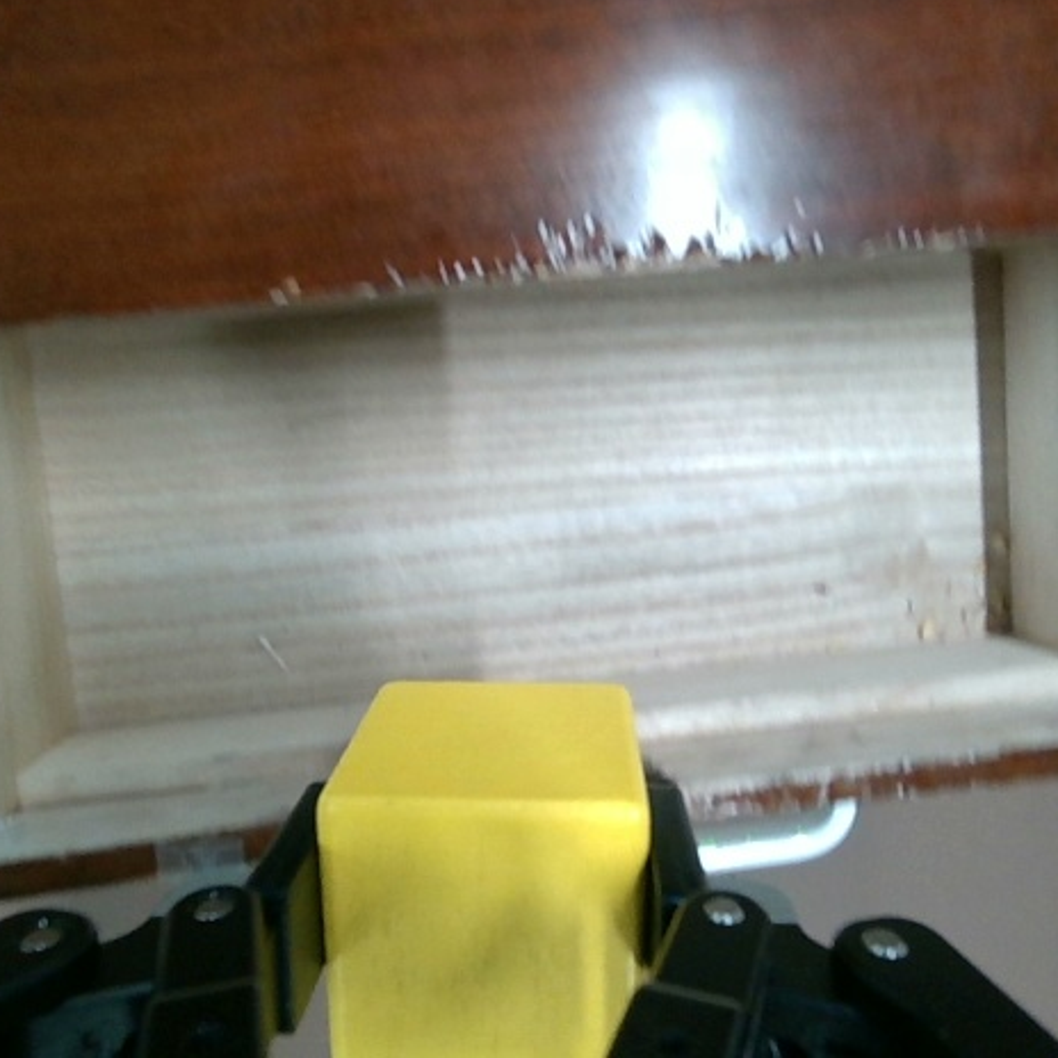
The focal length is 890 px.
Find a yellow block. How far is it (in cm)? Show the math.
Position in the image: (484, 808)
Endpoints: (322, 869), (641, 869)
Size in the image = 641 - 322 = 319 px
Actual size: about 4.8 cm
Distance = focal length * actual size / size in the image = 890 * 4.8 / 319 = 13.4 cm
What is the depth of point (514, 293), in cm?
28.1
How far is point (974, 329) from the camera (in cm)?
29.6
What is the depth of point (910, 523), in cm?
29.6
